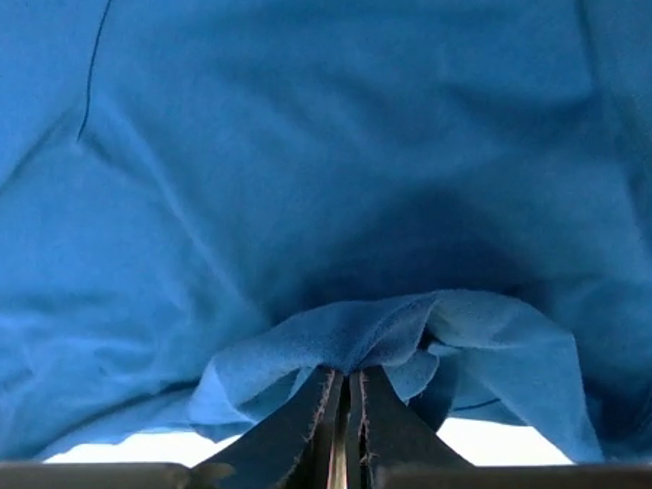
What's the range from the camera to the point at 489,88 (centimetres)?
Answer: 17.6 cm
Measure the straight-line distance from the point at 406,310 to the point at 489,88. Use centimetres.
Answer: 7.3 cm
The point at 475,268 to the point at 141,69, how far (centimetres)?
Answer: 13.8 cm
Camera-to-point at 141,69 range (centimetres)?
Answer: 21.0 cm
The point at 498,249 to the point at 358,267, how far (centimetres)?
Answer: 5.6 cm
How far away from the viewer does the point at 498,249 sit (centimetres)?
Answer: 20.0 cm
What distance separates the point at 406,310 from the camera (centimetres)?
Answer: 16.5 cm
